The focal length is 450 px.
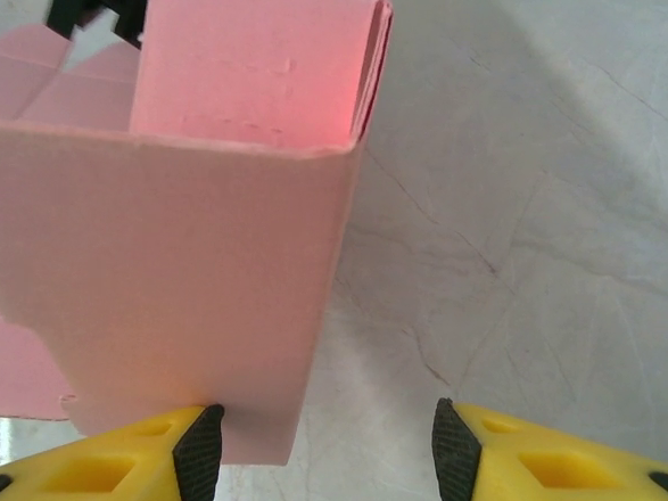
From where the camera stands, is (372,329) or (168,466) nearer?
(168,466)

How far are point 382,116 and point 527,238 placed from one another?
4.05 inches

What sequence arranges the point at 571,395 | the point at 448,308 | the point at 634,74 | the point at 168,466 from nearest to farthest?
the point at 168,466, the point at 571,395, the point at 448,308, the point at 634,74

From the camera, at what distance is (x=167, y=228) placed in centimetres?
6.2

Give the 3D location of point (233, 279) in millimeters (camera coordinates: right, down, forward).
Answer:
(-16, 5, 69)

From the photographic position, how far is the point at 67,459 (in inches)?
2.57

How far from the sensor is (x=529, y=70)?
0.246 m

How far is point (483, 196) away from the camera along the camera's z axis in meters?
0.221

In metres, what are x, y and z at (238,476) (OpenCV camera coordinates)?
(-0.042, 0.099, 0.191)

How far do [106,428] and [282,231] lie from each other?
7.3 centimetres

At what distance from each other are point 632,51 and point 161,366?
0.894 feet

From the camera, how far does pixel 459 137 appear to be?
0.238 meters

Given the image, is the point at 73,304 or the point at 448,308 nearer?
the point at 73,304

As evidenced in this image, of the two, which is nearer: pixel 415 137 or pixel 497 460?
pixel 497 460

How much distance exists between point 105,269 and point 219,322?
2.0 centimetres

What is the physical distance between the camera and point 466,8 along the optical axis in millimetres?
273

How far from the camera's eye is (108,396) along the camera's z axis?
0.298 feet

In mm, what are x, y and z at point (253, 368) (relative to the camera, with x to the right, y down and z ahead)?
(-16, 23, 85)

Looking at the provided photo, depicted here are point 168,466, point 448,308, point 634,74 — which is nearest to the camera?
point 168,466

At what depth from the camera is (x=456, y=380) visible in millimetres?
189

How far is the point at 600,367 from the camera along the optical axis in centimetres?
18.1

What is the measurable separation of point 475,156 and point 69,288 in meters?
0.205

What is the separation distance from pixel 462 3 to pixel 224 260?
0.899 feet
